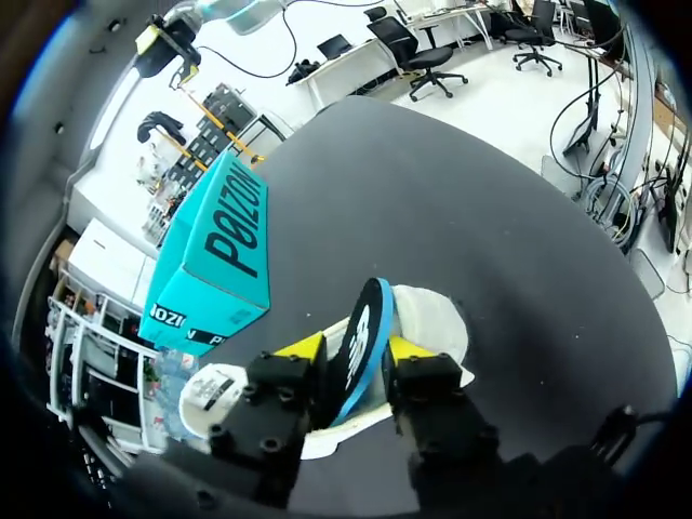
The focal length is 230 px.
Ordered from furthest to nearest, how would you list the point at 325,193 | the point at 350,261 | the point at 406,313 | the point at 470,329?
1. the point at 325,193
2. the point at 350,261
3. the point at 470,329
4. the point at 406,313

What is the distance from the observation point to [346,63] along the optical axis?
217.6 centimetres

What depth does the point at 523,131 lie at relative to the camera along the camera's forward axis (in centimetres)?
104.7

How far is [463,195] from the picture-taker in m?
0.252

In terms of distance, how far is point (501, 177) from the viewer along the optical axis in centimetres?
23.2

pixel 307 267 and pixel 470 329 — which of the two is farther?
pixel 307 267

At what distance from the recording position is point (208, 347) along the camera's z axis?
0.370 meters

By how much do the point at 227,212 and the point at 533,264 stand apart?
0.456 metres

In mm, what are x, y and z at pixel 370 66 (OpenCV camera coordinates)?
(264, -2531, 2286)

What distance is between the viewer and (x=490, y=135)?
3.899 ft

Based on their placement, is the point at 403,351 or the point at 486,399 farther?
the point at 486,399

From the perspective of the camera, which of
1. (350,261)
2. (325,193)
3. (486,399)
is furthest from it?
(325,193)

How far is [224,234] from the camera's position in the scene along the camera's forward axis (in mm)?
329

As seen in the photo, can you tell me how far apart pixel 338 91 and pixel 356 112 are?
2.621 metres

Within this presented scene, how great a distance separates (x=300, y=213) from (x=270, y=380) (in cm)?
37.7

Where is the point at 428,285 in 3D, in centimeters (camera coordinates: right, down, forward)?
(8.1, 3.3, 22.6)

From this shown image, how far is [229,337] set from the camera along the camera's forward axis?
0.362 meters

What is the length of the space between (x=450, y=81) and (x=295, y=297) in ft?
8.673

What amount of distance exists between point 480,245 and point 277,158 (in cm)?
66.3

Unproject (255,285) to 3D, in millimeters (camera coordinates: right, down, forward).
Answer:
(-150, 50, 336)

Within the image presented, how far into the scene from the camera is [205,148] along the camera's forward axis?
199.1 centimetres

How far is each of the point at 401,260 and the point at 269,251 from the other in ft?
0.868

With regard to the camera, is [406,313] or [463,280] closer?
[406,313]
